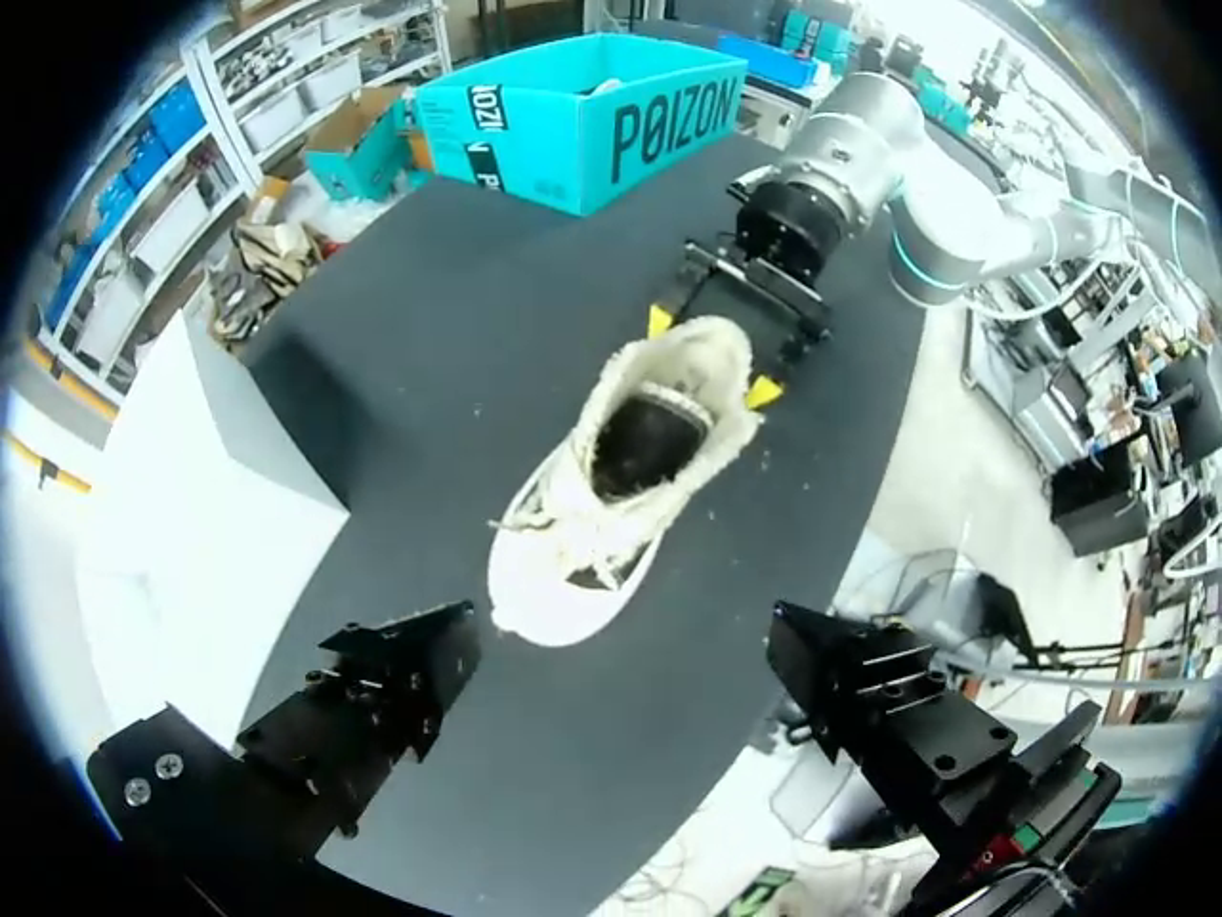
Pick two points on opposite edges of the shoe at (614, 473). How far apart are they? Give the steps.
Physical size ≈ 7.0 cm
Endpoints: (567, 437), (673, 518)
Apparent size = √((673 - 567)² + (518 - 437)²) = 133 px
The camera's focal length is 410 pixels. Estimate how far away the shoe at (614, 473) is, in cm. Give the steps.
Depth = focal length × physical size / apparent size = 410 × 7.0 / 133 = 21.6 cm
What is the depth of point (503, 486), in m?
0.290
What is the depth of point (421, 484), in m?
0.286
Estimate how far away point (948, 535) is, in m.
1.071
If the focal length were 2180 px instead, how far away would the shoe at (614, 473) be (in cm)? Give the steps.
Depth = focal length × physical size / apparent size = 2180 × 7.0 / 133 = 114.7 cm
